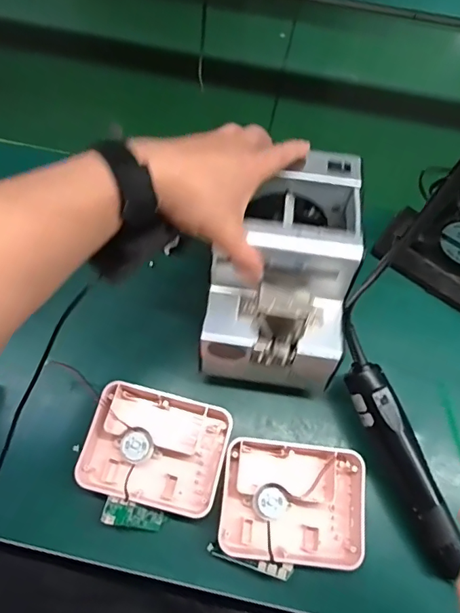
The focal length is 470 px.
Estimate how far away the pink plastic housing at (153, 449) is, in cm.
45.1
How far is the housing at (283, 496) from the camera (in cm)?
43.5
